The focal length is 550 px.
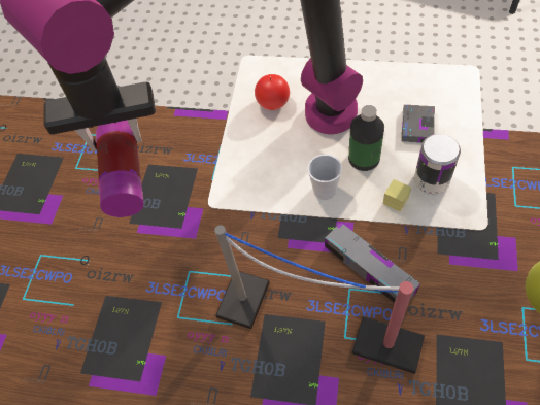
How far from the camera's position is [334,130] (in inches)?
47.97

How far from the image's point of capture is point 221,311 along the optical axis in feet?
3.353

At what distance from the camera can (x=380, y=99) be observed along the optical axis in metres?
1.276

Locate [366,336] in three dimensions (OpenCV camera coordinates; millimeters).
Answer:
(171, 238, 973)

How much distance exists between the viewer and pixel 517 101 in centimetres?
213.7

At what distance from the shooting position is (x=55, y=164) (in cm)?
125.9

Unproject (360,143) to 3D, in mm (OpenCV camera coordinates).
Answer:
(180, -117, 1103)

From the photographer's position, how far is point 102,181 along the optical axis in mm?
793

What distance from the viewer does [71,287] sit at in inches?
43.01

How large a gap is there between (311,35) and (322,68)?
88mm

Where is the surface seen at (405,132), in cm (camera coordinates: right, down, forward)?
(29.3, -15.1, 119.5)

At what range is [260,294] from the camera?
1.034m

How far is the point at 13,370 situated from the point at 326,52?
0.822 meters

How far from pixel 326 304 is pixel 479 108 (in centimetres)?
58.2

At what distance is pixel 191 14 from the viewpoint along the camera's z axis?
2.561m
